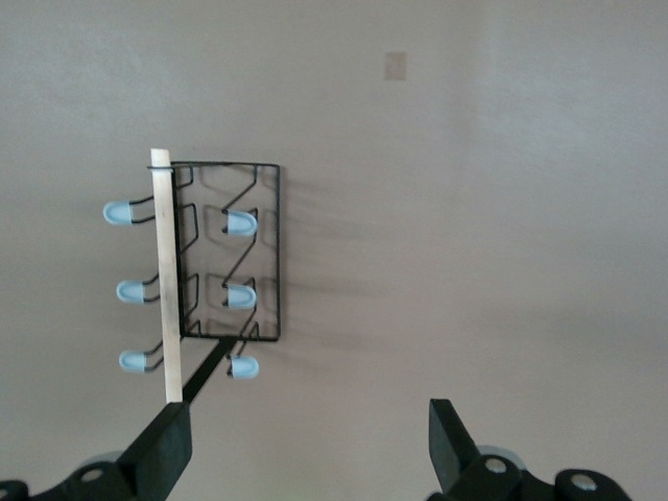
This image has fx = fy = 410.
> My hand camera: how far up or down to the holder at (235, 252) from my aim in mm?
36 up
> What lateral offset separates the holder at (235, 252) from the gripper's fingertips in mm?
118 left
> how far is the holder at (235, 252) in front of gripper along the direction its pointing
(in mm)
347
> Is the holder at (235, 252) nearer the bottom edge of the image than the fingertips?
no
